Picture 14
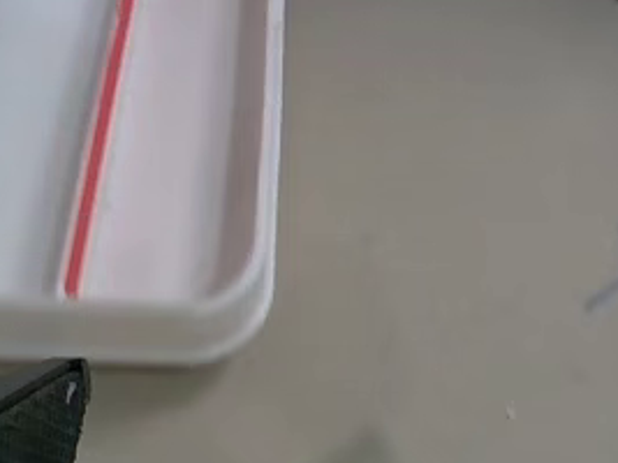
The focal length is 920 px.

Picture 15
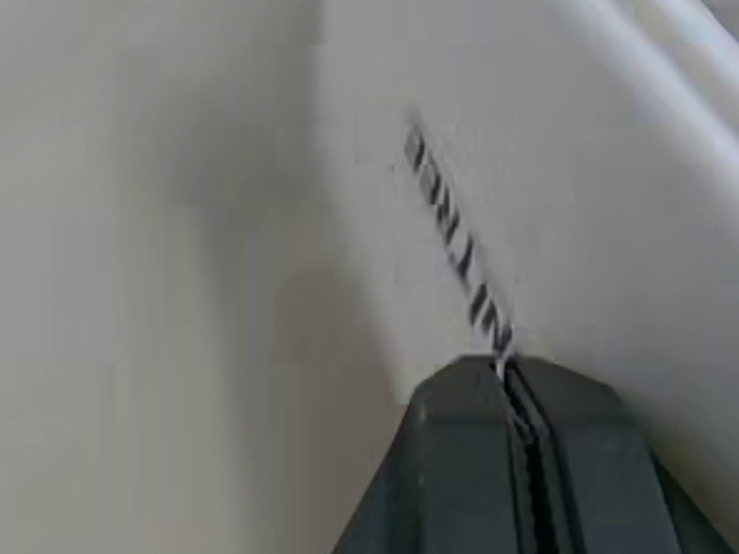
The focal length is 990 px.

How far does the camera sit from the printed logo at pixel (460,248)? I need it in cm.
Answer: 11.8
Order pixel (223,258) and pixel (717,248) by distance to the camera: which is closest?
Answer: pixel (717,248)
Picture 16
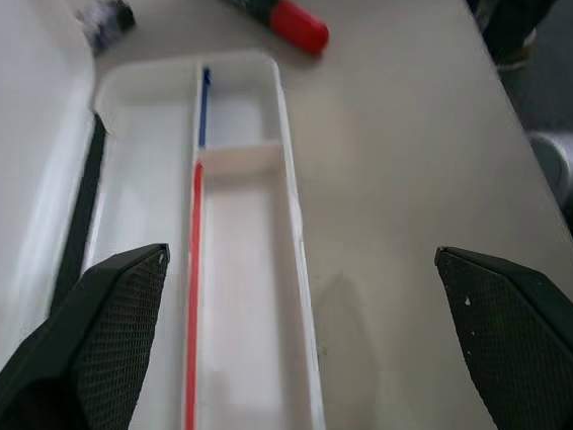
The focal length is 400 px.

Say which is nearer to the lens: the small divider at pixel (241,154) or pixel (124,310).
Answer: pixel (124,310)
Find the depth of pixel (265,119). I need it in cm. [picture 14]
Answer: 20.7
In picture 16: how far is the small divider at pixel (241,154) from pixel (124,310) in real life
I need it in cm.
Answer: 10.4
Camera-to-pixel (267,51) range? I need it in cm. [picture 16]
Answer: 21.9
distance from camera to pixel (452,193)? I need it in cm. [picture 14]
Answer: 20.6
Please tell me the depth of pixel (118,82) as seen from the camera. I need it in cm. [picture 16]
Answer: 20.7
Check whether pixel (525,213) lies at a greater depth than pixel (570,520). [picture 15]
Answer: Yes.
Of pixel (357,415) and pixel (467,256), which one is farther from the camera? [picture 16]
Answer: pixel (357,415)
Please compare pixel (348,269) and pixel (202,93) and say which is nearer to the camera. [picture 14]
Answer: pixel (348,269)
